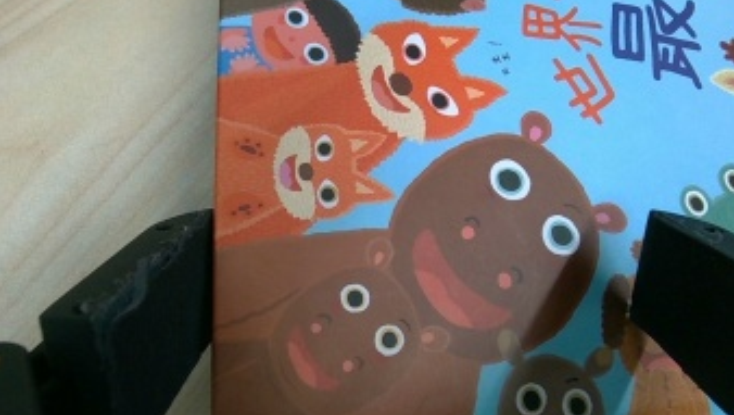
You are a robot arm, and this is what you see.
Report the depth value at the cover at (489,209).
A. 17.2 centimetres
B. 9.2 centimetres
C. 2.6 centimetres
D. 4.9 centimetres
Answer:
B
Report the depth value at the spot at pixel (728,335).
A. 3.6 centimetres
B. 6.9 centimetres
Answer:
B
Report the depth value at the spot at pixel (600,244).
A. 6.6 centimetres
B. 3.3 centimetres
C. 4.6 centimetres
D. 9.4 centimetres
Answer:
D
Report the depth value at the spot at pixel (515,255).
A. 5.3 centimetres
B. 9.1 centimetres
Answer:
B
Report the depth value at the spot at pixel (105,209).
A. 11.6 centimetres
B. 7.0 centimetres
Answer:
A
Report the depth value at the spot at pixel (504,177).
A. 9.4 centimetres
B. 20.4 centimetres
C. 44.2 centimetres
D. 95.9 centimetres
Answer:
A
